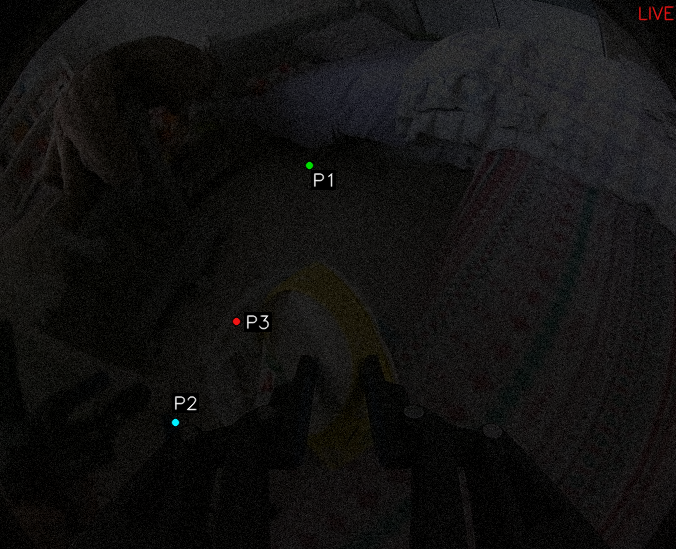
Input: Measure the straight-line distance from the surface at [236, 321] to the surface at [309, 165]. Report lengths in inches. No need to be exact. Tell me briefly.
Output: Taking depth into account, the surface at [236, 321] and the surface at [309, 165] are 39in apart.
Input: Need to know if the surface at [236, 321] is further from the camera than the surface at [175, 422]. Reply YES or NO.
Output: NO
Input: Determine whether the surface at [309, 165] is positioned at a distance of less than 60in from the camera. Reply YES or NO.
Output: YES
